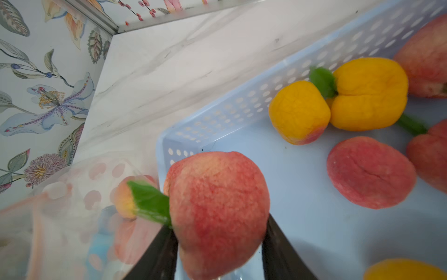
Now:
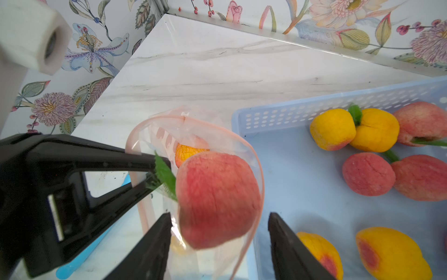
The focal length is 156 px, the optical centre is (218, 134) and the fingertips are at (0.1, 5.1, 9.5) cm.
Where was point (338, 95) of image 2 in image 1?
[281, 65]
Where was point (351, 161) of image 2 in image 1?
[332, 158]
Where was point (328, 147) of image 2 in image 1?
[296, 142]
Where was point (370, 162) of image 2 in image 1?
[357, 160]
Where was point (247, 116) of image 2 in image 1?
[179, 134]
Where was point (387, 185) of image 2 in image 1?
[398, 193]
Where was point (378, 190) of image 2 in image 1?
[384, 203]
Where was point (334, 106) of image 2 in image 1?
[290, 80]
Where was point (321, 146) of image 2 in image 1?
[290, 142]
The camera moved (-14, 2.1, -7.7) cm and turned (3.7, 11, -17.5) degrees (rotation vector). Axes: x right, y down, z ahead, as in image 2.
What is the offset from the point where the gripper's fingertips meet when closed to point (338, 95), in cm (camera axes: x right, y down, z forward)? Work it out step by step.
Match in image 1: (281, 65)
Lens distortion: small
With the camera's turn undone = (281, 65) rotated by (-3.7, -11, 17.5) degrees = (262, 96)
Shift in x = 262 - 338 = -76 px
Pixels from centre = 262 - 218 = 44 px
Depth = (focal length * move right - pixels from centre * move ahead) / shift = (156 * (-14) - 44 * (-7.7)) / (-76) = (-2184 - (-338.8)) / (-76) = -1845.2 / (-76) = 24.3 cm
Right of the camera ≈ 18.8 cm
Down from the camera ≈ -5.6 cm
From the fingertips = (right, down, depth) - fingertips = (18.8, -5.6, 24.3) - (0.1, 5.1, 9.5) = (18.7, -10.7, 14.8) cm
Between the fingers? no
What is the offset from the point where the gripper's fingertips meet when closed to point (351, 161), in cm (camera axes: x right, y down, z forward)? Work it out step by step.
Match in image 1: (332, 158)
Lens distortion: small
With the camera's turn undone = (332, 158) rotated by (-3.7, -11, 17.5) degrees = (281, 191)
Shift in x = 281 - 351 = -70 px
Pixels from centre = 281 - 218 = 63 px
Depth = (focal length * move right - pixels from centre * move ahead) / shift = (156 * (-14) - 63 * (-7.7)) / (-70) = (-2184 - (-485.1)) / (-70) = -1698.9 / (-70) = 24.3 cm
Right of the camera ≈ 20.8 cm
Down from the camera ≈ 3.9 cm
From the fingertips = (right, down, depth) - fingertips = (20.8, 3.9, 24.3) - (0.1, 5.1, 9.5) = (20.7, -1.2, 14.8) cm
Between the fingers? no
